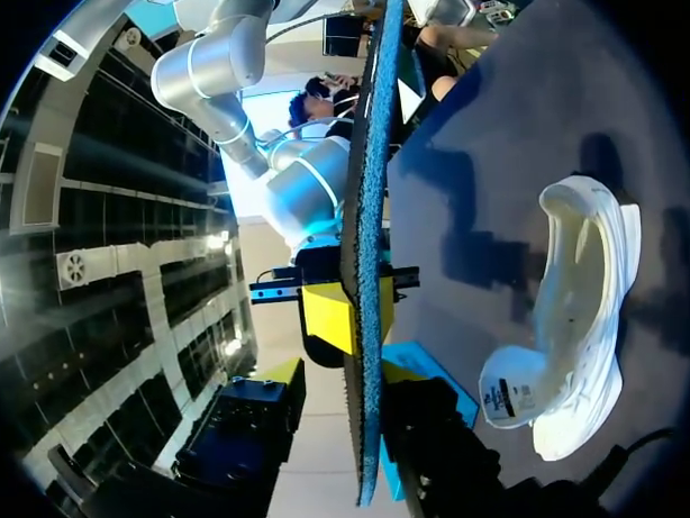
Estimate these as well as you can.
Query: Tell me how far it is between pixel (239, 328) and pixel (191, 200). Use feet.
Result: 12 ft
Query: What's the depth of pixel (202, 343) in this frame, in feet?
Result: 16 ft
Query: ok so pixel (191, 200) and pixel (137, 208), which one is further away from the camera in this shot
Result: pixel (191, 200)
